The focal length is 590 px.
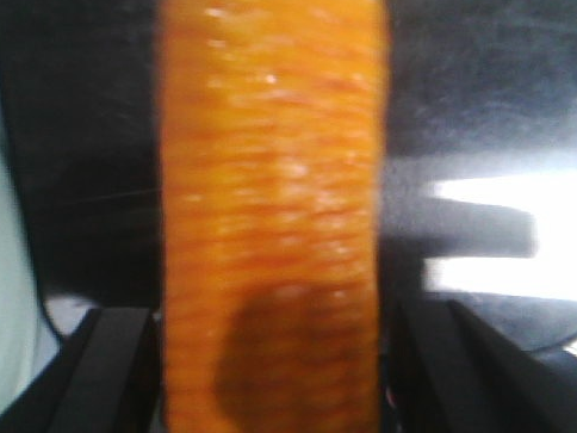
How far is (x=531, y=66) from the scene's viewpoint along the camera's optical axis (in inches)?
4.87

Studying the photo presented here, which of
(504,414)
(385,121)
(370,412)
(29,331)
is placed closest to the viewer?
(504,414)

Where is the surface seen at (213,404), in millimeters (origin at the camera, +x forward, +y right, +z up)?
(102, -13, -32)

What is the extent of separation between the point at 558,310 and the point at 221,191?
0.281ft

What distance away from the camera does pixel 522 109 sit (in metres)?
0.13

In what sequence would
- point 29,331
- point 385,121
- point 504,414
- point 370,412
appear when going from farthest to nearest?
point 29,331 > point 385,121 > point 370,412 > point 504,414

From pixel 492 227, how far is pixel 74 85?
9.8 cm

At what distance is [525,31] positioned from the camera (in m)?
0.12

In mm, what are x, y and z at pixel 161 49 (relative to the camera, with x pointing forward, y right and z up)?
(126, -28, 36)

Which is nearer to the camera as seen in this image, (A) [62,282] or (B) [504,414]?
(B) [504,414]

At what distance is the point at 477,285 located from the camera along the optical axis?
137 mm

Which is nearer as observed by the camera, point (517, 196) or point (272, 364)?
point (272, 364)

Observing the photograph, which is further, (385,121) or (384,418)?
(384,418)

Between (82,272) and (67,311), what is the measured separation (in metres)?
0.01

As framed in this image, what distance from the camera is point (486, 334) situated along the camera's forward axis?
0.323 feet

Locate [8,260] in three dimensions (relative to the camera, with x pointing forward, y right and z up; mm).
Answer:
(171, -82, -13)

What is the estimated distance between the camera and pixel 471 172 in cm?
13.0

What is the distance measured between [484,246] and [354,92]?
0.180 feet

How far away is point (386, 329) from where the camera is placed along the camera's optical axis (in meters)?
0.14

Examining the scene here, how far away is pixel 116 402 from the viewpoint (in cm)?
8.4

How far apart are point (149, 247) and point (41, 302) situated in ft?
0.10

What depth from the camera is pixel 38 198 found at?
0.14m

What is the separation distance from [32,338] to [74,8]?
0.284 ft
